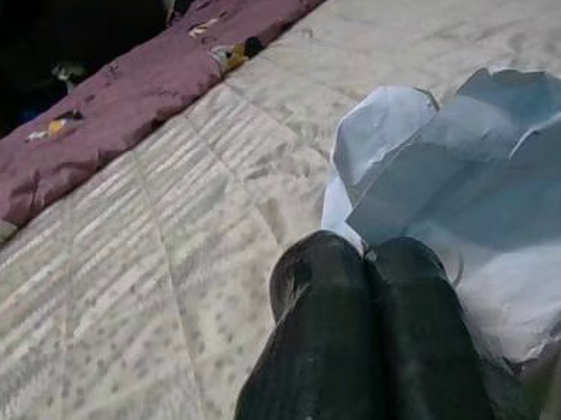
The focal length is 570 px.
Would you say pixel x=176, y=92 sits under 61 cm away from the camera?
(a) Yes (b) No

(b) No

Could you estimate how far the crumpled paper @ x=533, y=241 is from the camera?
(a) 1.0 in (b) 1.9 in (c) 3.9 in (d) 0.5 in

(c) 3.9 in

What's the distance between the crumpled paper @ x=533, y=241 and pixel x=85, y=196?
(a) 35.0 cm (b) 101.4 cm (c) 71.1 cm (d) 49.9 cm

(c) 71.1 cm

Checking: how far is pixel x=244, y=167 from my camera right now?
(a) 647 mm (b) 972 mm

(a) 647 mm

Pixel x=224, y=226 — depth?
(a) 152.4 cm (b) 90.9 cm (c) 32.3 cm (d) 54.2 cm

(d) 54.2 cm

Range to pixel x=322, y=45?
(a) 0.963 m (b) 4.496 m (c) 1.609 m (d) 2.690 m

(a) 0.963 m

